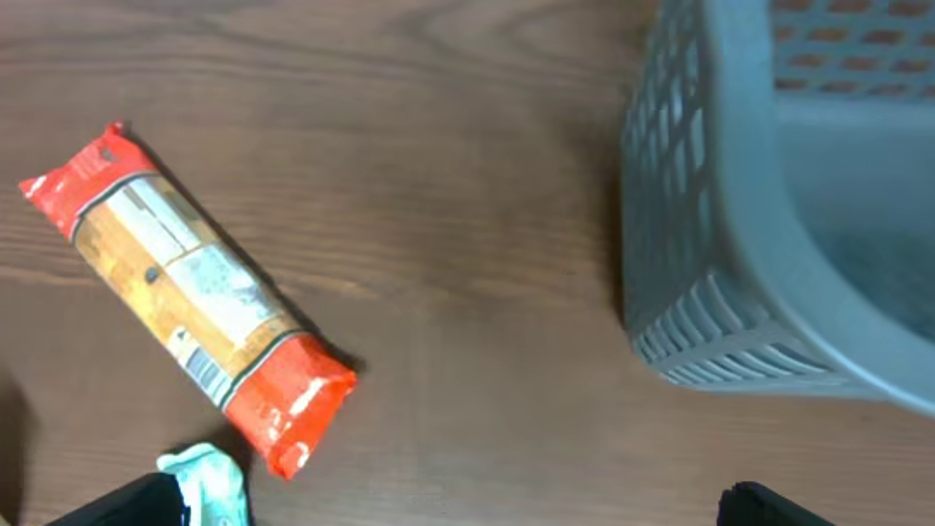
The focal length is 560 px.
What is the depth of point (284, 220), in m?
0.448
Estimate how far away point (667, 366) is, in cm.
35.8
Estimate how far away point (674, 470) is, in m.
0.398
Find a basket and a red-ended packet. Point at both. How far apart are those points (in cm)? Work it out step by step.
Basket: at (810, 140), depth ~ 43.7 cm
Red-ended packet: at (263, 368), depth ~ 37.7 cm
Gap in the image plane ~ 44.5 cm
Depth gap = 43.7 - 37.7 = 6.0 cm
Distance = sqrt(gap in the image plane**2 + depth gap**2) = sqrt(44.5**2 + 6.0**2) = 44.9 cm
